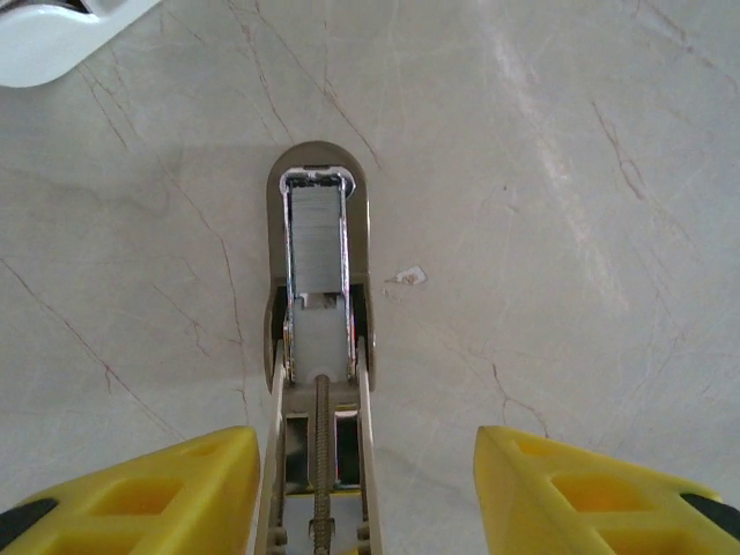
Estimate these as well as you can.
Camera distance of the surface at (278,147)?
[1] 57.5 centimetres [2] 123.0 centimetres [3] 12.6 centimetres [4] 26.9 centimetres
3
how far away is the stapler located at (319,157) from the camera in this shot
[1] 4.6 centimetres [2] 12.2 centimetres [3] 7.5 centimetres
2
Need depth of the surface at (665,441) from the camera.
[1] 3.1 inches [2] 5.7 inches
2
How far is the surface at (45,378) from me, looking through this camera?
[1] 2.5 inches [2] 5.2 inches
2
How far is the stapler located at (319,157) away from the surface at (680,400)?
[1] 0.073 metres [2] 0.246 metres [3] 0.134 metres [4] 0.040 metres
3
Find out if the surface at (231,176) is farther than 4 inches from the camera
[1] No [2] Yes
2
